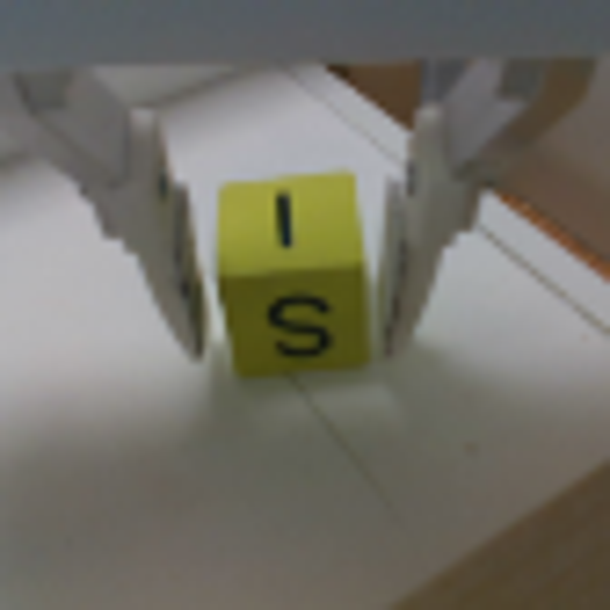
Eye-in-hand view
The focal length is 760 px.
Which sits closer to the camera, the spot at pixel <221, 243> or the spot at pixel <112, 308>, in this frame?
The spot at pixel <221, 243>

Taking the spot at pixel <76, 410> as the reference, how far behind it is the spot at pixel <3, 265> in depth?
1.5 inches

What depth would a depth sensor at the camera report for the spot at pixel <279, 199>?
6.9 inches

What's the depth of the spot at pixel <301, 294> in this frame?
6.7 inches

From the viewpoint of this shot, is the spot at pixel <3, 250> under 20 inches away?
Yes

